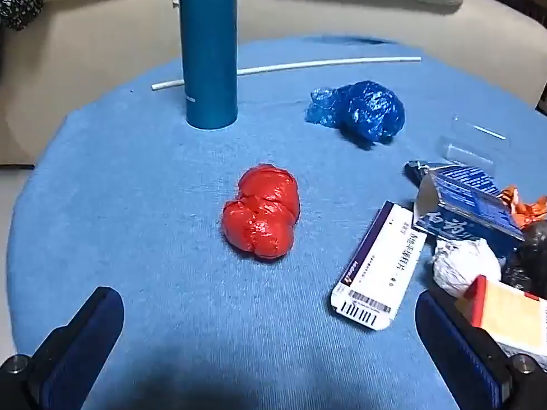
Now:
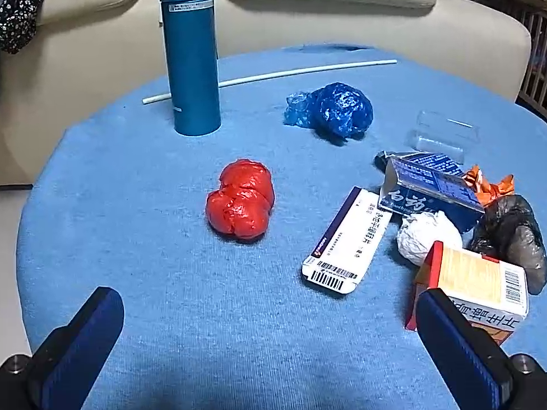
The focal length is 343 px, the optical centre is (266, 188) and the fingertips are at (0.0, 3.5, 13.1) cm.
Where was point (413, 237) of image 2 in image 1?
[452, 266]
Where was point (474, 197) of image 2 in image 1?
[512, 222]
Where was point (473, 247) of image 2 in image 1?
[509, 278]
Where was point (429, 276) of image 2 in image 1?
[471, 314]
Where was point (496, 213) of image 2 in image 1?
[533, 240]
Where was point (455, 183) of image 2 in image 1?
[494, 205]
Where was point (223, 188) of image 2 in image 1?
[243, 198]
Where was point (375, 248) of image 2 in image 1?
[410, 275]
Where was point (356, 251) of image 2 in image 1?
[389, 279]
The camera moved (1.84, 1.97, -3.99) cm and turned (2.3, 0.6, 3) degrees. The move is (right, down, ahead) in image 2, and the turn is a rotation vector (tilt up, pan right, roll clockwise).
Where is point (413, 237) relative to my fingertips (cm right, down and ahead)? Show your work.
Same point in image 1: (452, 266)
Lens distortion: too large to triangulate
Depth ≈ 26.2 cm
Right of the camera ≈ 12.1 cm
Down from the camera ≈ 4.0 cm
From the fingertips = (right, down, depth) - fingertips = (12.1, 4.0, 26.2) - (0.0, 3.5, 13.1) = (12.1, 0.5, 13.1) cm
Is that point where the fingertips would close? no
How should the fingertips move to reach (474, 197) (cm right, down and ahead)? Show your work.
Same point in image 1: (512, 222)
Lens distortion: too large to triangulate
Depth ≈ 28.9 cm
Right of the camera ≈ 20.3 cm
Down from the camera ≈ 0.9 cm
From the fingertips = (right, down, depth) - fingertips = (20.3, 0.9, 28.9) - (0.0, 3.5, 13.1) = (20.3, -2.6, 15.8) cm
Is that point where the fingertips would close? no
